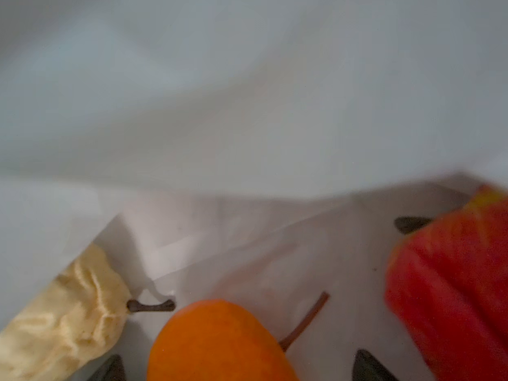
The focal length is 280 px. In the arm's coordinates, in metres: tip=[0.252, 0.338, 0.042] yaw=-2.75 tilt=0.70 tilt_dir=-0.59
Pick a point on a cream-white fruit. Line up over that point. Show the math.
Cream-white fruit: pixel (57, 343)
Spot straight below the gripper: (231, 365)
Error right in the picture ≈ -0.067 m
Error up in the picture ≈ 0.002 m
Picture right, in the arm's axes = (cos(yaw), sin(yaw)) = (cos(-2.75), sin(-2.75)) = (-0.924, -0.382)
Picture up, in the arm's axes = (-sin(yaw), cos(yaw)) = (0.382, -0.924)
Move = error right * picture right + error up * picture up = -0.067 * (-0.924, -0.382) + 0.002 * (0.382, -0.924) = (0.063, 0.024) m
Target = tip + move = (0.252, 0.338) + (0.063, 0.024) = (0.315, 0.362) m
Length of the move = sqrt(0.063^2 + 0.024^2) = 0.067 m
Lined up to begin with (within 0.02 m)? 0.067 >= 0.02, so no
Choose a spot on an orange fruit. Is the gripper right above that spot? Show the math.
Orange fruit: pixel (226, 376)
Spot straight below the gripper: (231, 365)
Error right in the picture ≈ 0.008 m
Error up in the picture ≈ 0.005 m (measured parallel to the ground, though from here the point appears below the landing spot)
Picture right, in the arm's axes = (cos(yaw), sin(yaw)) = (cos(-2.75), sin(-2.75)) = (-0.924, -0.382)
Picture up, in the arm's axes = (-sin(yaw), cos(yaw)) = (0.382, -0.924)
Move = error right * picture right + error up * picture up = 0.008 * (-0.924, -0.382) + 0.005 * (0.382, -0.924) = (-0.005, -0.008) m
Target = tip + move = (0.252, 0.338) + (-0.005, -0.008) = (0.247, 0.330) m
Length of the move = sqrt((-0.005)^2 + (-0.008)^2) = 0.009 m
Lined up (within 0.02 m)? 0.009 < 0.02, so yes
